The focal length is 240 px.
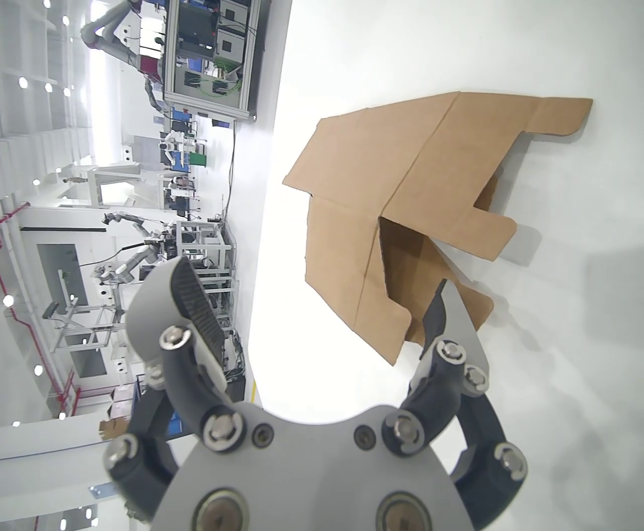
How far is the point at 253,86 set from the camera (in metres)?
2.611

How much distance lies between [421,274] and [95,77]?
869.9cm

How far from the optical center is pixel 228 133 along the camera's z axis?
3871mm

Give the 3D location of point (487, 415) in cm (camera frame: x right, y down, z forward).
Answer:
(5.5, 4.7, 7.3)

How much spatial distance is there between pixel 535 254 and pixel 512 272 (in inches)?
0.50

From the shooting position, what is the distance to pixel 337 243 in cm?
17.3

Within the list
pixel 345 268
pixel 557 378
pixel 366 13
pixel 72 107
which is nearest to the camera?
pixel 557 378

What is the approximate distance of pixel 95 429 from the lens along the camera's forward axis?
4.060 m

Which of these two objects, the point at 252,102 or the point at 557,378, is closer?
the point at 557,378

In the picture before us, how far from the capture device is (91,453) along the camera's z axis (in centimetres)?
388.3

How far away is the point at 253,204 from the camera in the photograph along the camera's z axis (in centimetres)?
280.3

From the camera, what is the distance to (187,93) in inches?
90.23

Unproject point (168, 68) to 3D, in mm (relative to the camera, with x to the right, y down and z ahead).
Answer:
(-1362, -1873, 2112)

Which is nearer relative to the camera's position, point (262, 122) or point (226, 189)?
point (262, 122)

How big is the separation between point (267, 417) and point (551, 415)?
130 mm

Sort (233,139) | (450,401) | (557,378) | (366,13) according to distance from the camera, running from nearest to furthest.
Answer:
(450,401) → (557,378) → (366,13) → (233,139)

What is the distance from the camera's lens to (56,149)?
17.200 feet

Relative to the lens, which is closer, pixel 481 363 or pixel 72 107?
pixel 481 363

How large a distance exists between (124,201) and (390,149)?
8453mm

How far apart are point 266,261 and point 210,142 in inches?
250.76

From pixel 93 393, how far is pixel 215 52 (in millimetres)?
7485

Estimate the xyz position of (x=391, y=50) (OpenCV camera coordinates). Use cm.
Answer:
(6.0, -16.9, 17.7)

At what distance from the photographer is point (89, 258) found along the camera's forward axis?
5.547 m
